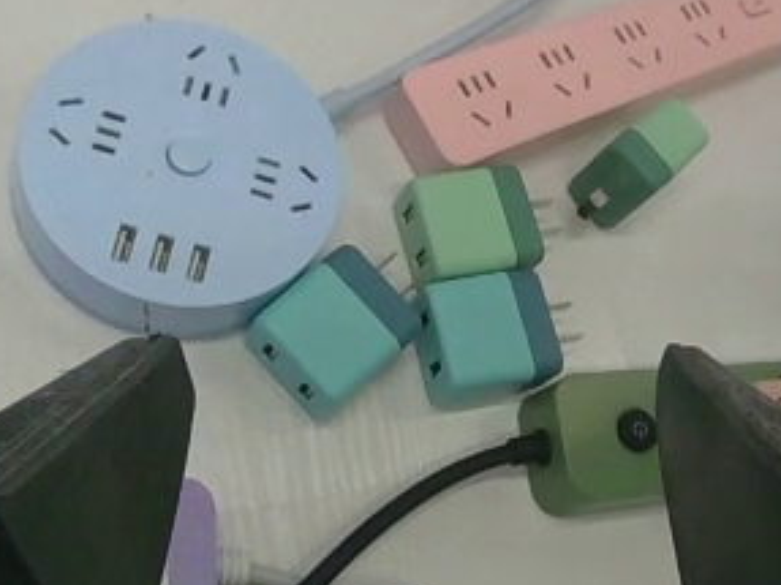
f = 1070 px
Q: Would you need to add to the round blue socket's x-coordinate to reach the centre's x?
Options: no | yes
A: yes
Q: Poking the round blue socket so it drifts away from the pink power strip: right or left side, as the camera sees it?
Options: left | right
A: right
